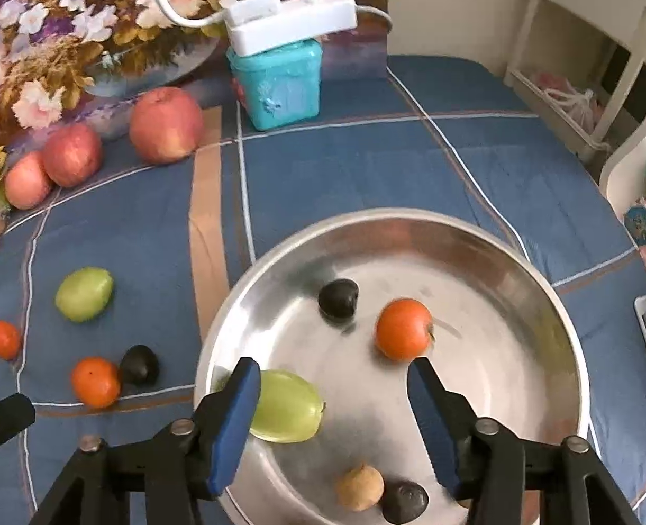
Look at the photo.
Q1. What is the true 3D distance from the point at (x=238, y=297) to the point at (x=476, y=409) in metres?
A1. 0.162 metres or so.

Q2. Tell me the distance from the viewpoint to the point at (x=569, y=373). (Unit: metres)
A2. Approximately 0.152 metres.

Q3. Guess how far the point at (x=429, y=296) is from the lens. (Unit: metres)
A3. About 0.211 metres from the camera.

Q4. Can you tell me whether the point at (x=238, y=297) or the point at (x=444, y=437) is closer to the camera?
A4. The point at (x=444, y=437) is nearer the lens.

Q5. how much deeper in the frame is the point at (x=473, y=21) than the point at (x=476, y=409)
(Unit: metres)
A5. 0.190 metres behind.

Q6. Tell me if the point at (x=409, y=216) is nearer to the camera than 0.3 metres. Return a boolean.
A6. True

